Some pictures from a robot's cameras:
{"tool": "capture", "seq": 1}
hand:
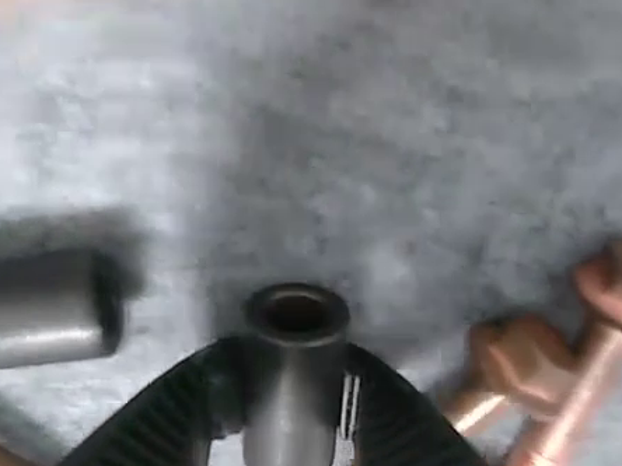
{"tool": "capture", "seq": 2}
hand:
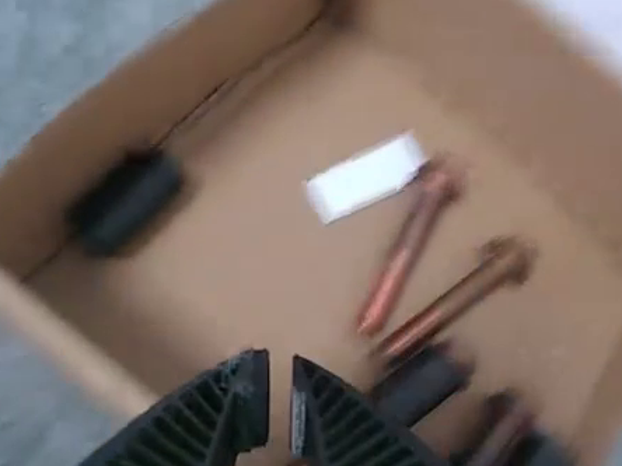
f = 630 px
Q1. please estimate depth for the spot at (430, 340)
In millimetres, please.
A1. 230 mm

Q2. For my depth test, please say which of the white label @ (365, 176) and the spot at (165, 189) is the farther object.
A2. the white label @ (365, 176)

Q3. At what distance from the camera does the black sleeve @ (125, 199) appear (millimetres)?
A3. 194 mm

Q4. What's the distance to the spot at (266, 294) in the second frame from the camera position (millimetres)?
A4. 217 mm

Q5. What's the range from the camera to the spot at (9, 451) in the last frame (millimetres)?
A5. 181 mm

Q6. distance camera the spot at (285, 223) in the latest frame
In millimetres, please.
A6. 228 mm

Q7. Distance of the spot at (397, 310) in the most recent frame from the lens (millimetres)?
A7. 231 mm

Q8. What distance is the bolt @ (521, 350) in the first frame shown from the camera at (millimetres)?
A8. 108 mm

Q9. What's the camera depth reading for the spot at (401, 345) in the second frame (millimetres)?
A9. 222 mm

